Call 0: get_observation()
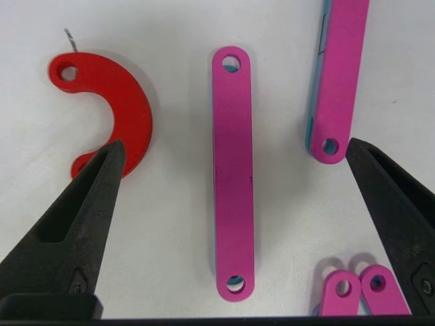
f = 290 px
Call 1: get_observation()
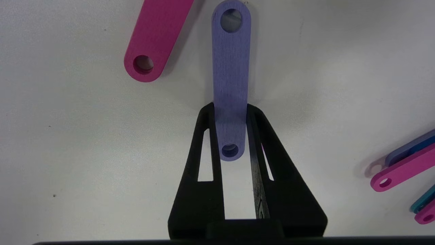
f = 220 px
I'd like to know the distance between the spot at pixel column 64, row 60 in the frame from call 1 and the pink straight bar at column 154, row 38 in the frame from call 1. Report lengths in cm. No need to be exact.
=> 4 centimetres
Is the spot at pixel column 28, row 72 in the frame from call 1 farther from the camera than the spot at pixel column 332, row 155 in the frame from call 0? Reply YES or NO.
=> NO
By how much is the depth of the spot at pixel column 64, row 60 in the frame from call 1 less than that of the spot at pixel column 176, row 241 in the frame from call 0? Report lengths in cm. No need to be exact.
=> 5 centimetres
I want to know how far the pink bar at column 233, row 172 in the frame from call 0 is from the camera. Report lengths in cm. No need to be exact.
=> 15 centimetres
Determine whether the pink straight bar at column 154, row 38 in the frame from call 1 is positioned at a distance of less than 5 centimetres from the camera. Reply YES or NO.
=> NO
